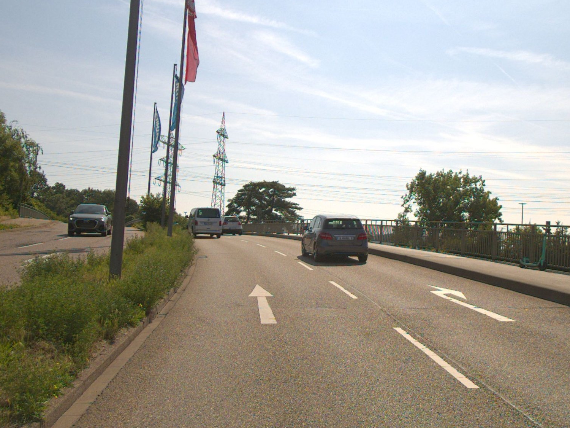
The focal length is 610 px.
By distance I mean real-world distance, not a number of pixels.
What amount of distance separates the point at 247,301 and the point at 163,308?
1589 millimetres

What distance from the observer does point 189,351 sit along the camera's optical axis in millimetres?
6955

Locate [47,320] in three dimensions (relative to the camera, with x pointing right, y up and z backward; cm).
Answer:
(-251, -108, -653)

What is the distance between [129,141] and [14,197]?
5040 cm

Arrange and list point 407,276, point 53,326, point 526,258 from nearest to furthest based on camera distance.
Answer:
point 53,326 < point 407,276 < point 526,258

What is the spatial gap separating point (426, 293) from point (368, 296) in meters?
1.40

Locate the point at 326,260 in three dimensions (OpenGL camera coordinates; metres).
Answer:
(1.36, -1.42, -19.91)

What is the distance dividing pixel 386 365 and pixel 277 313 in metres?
3.53

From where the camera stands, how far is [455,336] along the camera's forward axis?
7.88 meters

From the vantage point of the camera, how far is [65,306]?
6.61 m

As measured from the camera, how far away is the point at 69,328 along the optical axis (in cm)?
614

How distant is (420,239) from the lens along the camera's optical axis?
27.7m

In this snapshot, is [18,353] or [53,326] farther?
[53,326]

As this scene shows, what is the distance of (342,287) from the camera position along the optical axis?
43.0 ft

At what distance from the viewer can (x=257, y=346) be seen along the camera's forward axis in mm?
7216

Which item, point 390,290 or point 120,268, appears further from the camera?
point 390,290

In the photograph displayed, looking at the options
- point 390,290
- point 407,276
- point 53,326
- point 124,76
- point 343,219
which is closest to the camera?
point 53,326

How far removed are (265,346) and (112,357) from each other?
1.75 m

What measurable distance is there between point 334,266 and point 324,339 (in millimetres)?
11047

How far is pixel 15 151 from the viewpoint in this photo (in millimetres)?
41407

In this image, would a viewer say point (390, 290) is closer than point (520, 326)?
No

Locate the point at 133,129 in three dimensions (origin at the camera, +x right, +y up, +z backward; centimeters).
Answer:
(-271, 144, -1103)

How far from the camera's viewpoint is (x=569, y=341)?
297 inches
